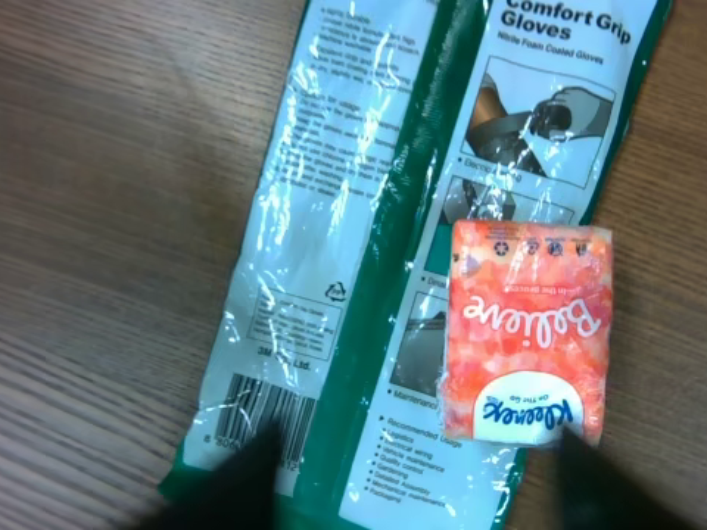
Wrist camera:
### Could you estimate how far the red packet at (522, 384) is from the camera in metres? Number only.
0.157

### How much do the fingers need to go left or right to get in line with the red packet in metres? Number only. Count right as positive.
0.034

